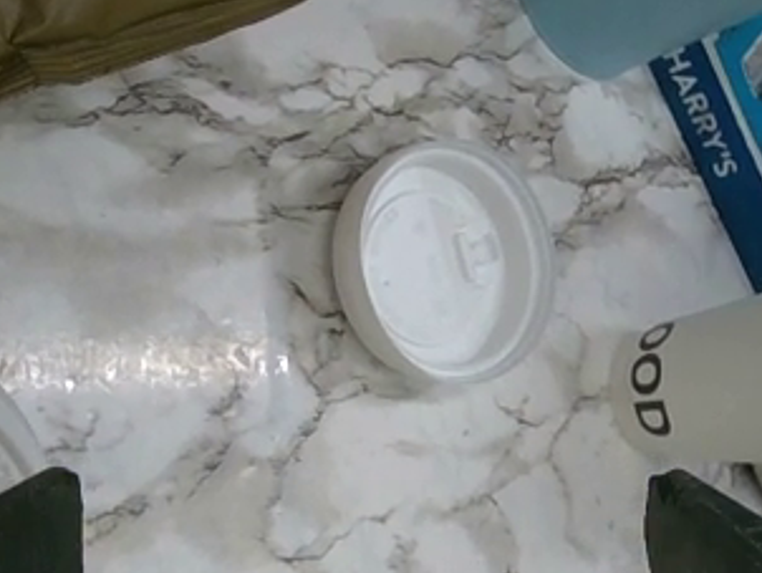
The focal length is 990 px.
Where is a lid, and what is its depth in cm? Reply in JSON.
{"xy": [440, 246], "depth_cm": 37.7}
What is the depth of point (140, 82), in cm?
33.0
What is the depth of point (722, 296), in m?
0.547
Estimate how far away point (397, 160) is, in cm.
35.7
